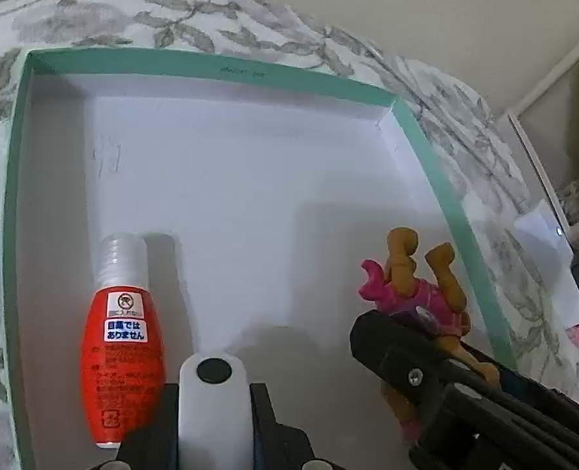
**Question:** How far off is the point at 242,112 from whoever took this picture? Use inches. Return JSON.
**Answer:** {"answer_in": 8.6}

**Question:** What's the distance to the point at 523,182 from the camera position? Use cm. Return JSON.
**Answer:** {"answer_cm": 39.7}

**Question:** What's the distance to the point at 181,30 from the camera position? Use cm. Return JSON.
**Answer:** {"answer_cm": 24.4}

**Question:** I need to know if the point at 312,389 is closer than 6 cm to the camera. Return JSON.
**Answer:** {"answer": false}

